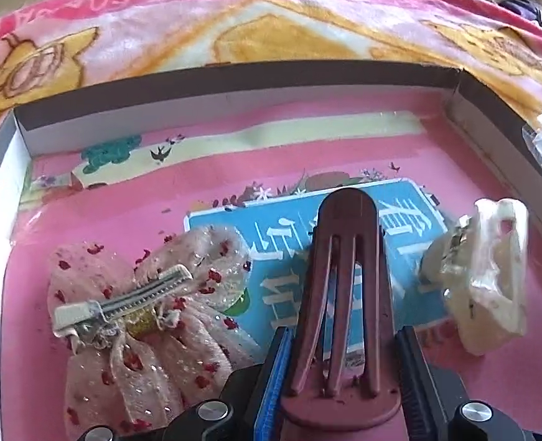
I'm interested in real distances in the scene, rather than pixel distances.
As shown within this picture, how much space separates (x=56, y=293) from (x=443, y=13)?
60.3 centimetres

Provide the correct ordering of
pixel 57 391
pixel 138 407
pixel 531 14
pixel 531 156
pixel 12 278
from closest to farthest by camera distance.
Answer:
pixel 138 407
pixel 57 391
pixel 12 278
pixel 531 156
pixel 531 14

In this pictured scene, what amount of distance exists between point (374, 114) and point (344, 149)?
47 millimetres

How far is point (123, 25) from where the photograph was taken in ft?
1.144

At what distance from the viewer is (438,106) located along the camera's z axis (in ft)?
0.831

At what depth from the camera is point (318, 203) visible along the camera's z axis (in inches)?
7.28

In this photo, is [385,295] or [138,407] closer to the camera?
[138,407]

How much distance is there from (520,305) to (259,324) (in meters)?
0.100

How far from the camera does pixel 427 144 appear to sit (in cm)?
23.0

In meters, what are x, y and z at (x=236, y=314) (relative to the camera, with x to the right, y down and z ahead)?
(-0.014, 0.035, 0.142)

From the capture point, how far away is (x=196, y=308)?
114 millimetres

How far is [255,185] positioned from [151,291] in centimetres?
9.4

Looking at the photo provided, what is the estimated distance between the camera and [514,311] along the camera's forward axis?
0.388 feet

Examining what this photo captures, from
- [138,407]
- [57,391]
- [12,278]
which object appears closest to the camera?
[138,407]

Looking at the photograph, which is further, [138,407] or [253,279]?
[253,279]

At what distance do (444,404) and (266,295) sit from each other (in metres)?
0.086

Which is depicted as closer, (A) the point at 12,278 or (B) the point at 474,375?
(B) the point at 474,375

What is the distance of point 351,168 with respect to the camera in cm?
20.7

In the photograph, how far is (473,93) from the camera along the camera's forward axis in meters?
0.235

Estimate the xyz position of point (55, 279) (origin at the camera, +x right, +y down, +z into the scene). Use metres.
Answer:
(-0.080, 0.019, 0.123)

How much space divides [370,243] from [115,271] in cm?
8.9

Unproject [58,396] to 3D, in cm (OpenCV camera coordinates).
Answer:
(-8.4, 6.2, 11.8)

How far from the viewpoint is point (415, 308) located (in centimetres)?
14.8
